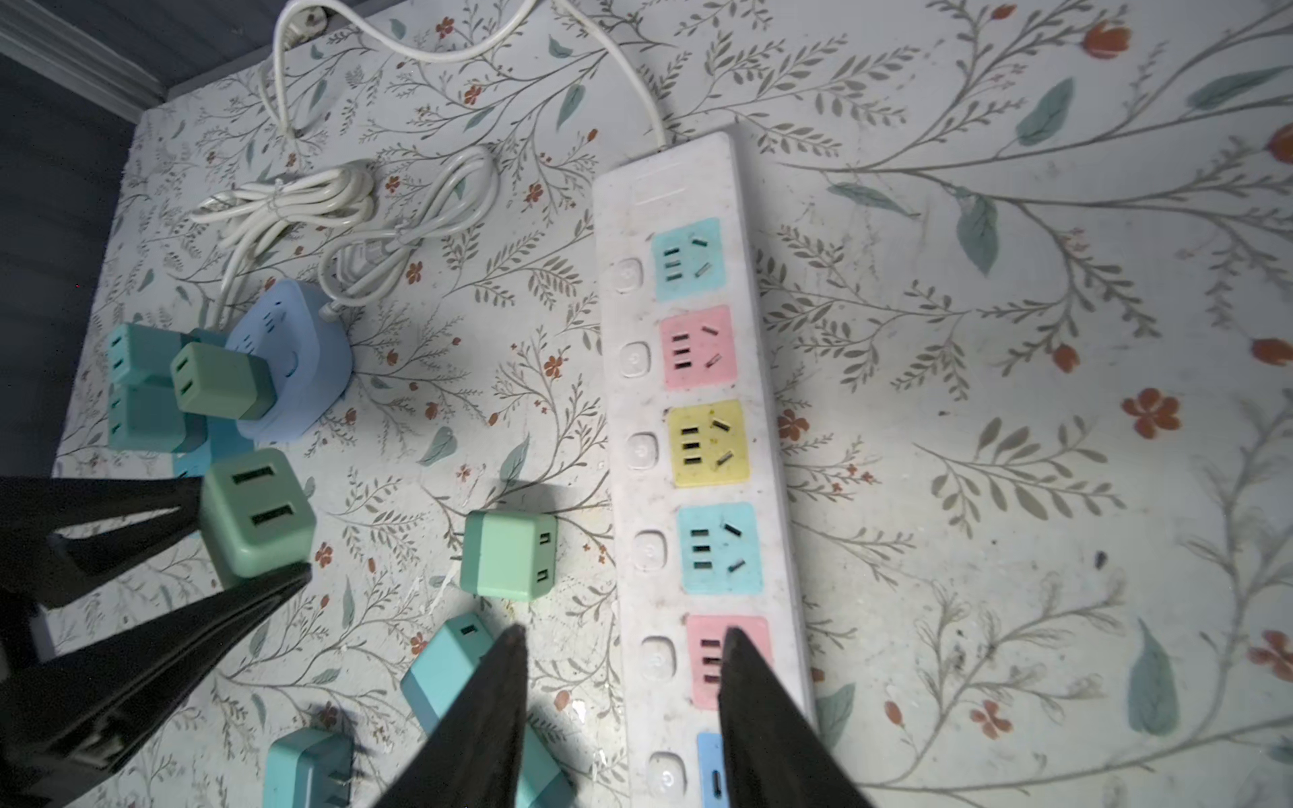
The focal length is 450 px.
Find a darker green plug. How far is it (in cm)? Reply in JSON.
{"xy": [220, 382], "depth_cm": 29.6}
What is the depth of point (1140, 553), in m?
0.166
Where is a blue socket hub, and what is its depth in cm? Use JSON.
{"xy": [294, 356], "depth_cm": 32.5}
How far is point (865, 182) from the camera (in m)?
0.223
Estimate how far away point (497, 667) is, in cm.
8.0
